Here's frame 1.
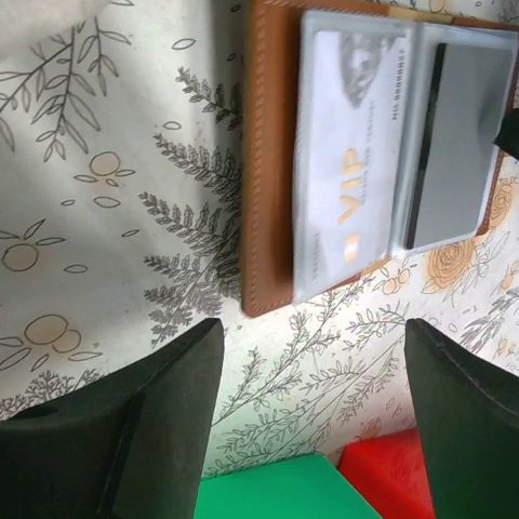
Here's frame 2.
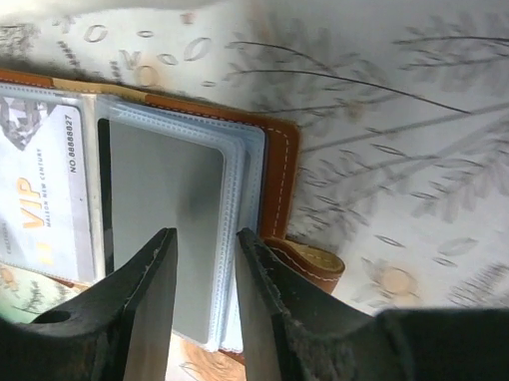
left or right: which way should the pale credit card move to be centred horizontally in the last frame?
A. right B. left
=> A.
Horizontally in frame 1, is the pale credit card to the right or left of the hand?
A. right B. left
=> A.
